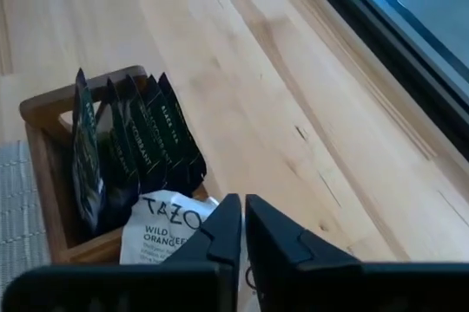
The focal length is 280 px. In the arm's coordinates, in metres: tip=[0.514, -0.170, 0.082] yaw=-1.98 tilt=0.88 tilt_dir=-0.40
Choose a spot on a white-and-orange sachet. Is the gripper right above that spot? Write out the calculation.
White-and-orange sachet: at (157, 231)
Where the gripper would land: (237, 249)
Gap right in the picture ≈ -0.037 m
Gap up in the picture ≈ -0.008 m, after correcting for the viewing angle (in raw pixels, the point is above the landing spot)
Picture right, in the arm's axes = (cos(yaw), sin(yaw)) = (cos(-1.98), sin(-1.98)) = (-0.398, -0.917)
Picture up, in the arm's axes = (-sin(yaw), cos(yaw)) = (0.917, -0.398)
Move = gap right · picture right + gap up · picture up = -0.037 · (-0.398, -0.917) + (-0.008) · (0.917, -0.398) = (0.007, 0.037) m
New position = tip + move = (0.514, -0.170) + (0.007, 0.037) = (0.521, -0.133) m
Length of the move = √(0.007² + 0.037²) = 0.038 m
Lined up (within 0.02 m)? 0.038 ≥ 0.02, so no
